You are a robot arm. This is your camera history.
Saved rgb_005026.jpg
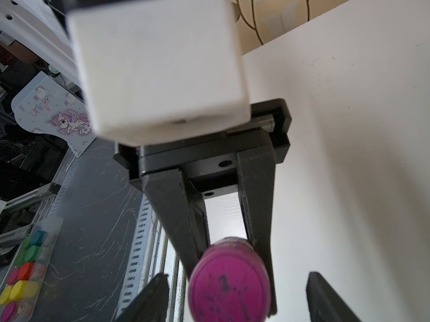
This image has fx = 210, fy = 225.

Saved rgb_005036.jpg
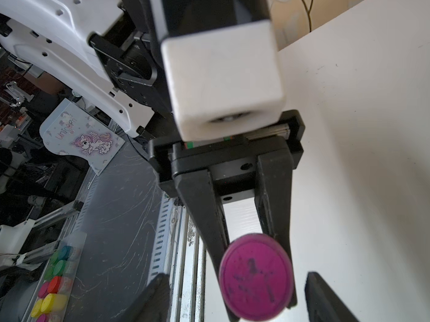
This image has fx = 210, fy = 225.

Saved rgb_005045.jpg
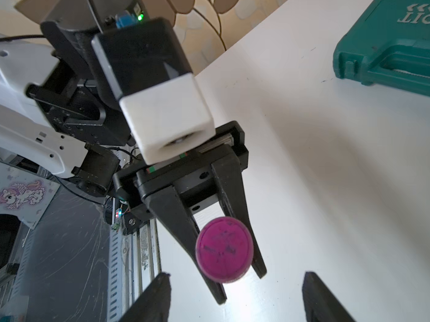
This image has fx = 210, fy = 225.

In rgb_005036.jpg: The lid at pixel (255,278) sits 1.1 centimetres from the gripper's fingertips.
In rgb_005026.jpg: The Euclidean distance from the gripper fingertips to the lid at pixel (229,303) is 1.4 centimetres.
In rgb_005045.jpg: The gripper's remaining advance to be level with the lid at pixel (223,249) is 2.8 centimetres.
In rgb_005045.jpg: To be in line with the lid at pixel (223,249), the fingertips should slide 0.6 centimetres left.
